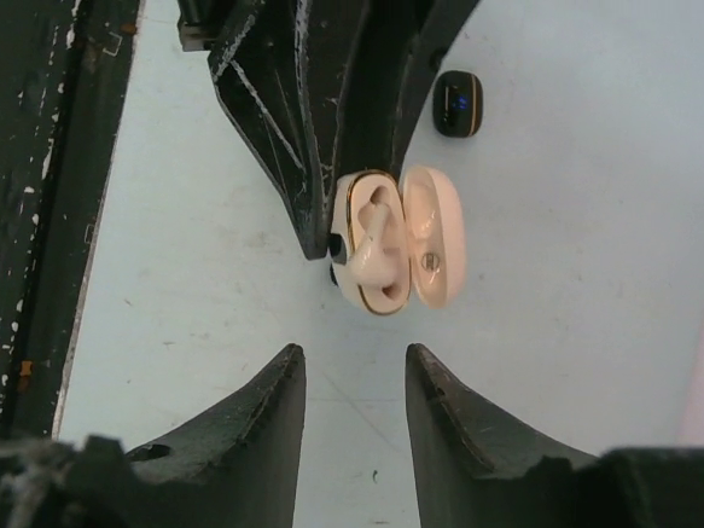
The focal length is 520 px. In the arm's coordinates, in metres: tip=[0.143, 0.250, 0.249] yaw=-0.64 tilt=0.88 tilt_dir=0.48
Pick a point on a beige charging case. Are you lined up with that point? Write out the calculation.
Beige charging case: at (424, 232)
Where the gripper would land, going straight down: (194, 280)
Offset right in the image ≈ 0.042 m
Offset up in the image ≈ 0.034 m
Image right, in the arm's axes = (cos(yaw), sin(yaw)) = (cos(-0.64), sin(-0.64)) = (0.802, -0.597)
Image up, in the arm's axes = (-sin(yaw), cos(yaw)) = (0.597, 0.802)
Move = offset right · image right + offset up · image up = 0.042 · (0.802, -0.597) + 0.034 · (0.597, 0.802) = (0.054, 0.002) m
Goal = tip + move = (0.143, 0.250) + (0.054, 0.002) = (0.197, 0.252) m
Distance to move = √(0.054² + 0.002²) = 0.054 m
Lined up (within 0.02 m)? 0.054 ≥ 0.02, so no
